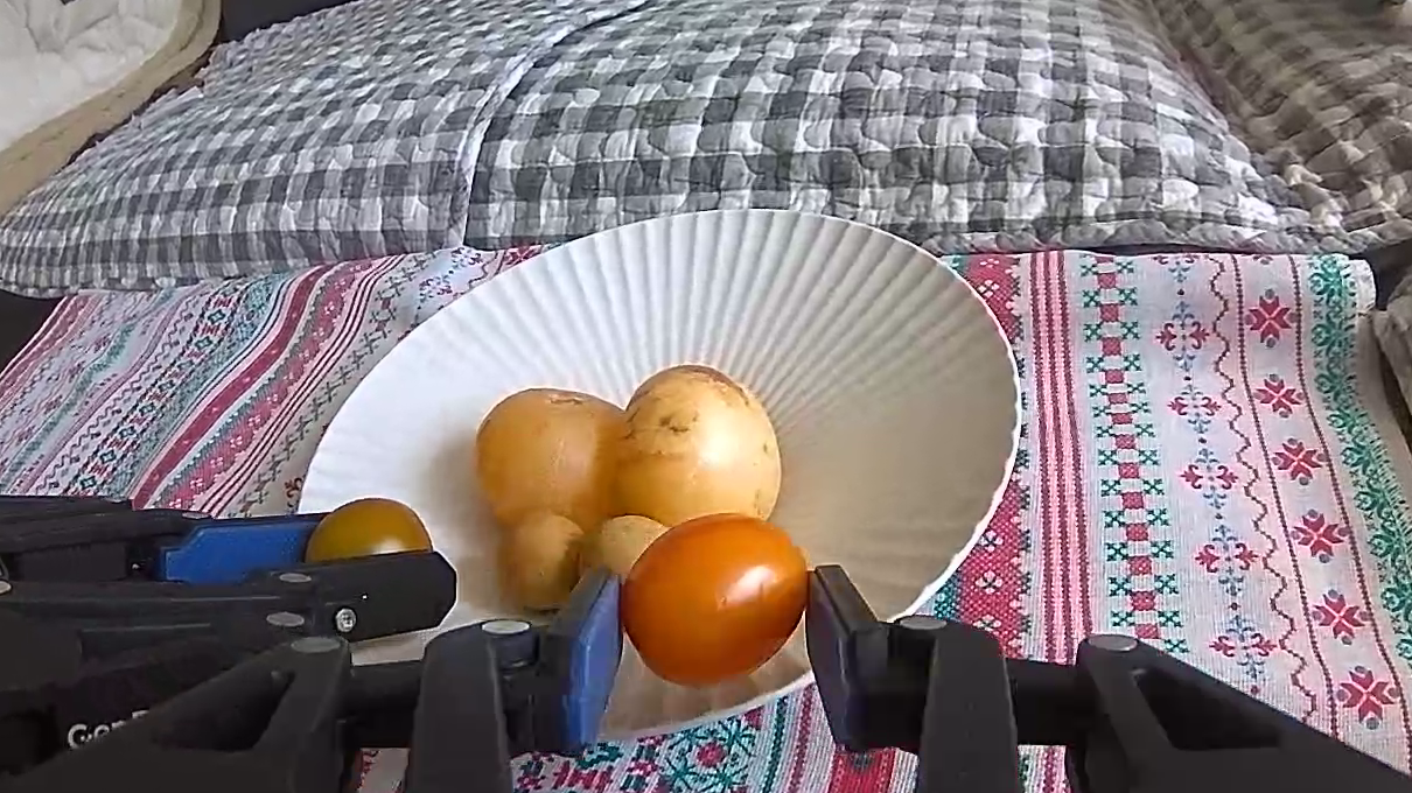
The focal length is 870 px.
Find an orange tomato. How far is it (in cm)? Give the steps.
Location: (715, 591)
Opposite edges: (641, 655), (787, 538)
Size in the image = √((787 - 641)² + (655 - 538)²) = 187 px
Actual size ≈ 3.1 cm
Distance = focal length · actual size / size in the image = 870 · 3.1 / 187 = 14.4 cm
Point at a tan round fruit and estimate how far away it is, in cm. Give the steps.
Location: (696, 449)
Opposite edges: (616, 445), (777, 445)
Size in the image = 777 - 616 = 161 px
Actual size ≈ 4.2 cm
Distance = focal length · actual size / size in the image = 870 · 4.2 / 161 = 22.7 cm
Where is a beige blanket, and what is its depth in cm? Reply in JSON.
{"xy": [34, 70], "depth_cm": 91.9}
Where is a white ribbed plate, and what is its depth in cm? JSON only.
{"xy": [883, 376], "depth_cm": 25.7}
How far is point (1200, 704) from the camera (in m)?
0.074
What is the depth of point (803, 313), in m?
0.288
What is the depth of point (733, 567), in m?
0.138
